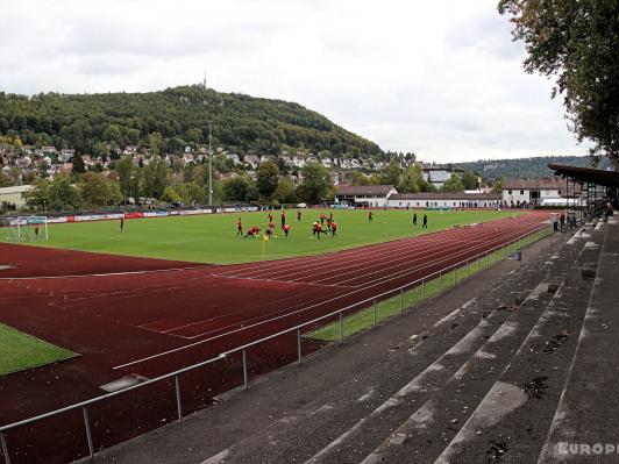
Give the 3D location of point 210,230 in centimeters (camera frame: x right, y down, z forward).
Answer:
(-1087, -12, 5624)

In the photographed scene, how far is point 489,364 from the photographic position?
10.6 meters

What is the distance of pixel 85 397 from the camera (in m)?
11.6

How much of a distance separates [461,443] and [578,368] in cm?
372

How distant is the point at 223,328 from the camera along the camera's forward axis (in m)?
17.1

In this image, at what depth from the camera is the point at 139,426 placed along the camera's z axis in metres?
9.77

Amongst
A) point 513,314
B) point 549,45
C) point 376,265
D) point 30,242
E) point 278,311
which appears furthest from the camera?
point 30,242

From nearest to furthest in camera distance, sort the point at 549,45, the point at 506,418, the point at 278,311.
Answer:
the point at 506,418 → the point at 278,311 → the point at 549,45

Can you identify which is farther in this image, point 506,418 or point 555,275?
point 555,275

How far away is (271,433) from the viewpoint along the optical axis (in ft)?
27.1

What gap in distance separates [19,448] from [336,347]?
7.50 metres

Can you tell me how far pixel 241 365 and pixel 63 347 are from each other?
5940 millimetres

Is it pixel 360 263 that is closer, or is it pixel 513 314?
pixel 513 314

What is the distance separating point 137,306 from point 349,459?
1566 cm

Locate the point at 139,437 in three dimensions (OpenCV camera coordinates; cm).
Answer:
(-279, 337, 844)

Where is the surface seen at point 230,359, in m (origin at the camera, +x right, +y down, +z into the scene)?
(-2.07, 3.37, 13.55)

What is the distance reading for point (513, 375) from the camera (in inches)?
368

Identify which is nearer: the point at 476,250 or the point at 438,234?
the point at 476,250

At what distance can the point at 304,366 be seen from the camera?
12.2m

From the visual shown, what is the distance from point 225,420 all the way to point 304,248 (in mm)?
30316

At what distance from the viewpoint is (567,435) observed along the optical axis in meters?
6.80

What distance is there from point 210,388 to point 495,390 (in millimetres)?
6208

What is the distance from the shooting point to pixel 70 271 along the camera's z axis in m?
30.5
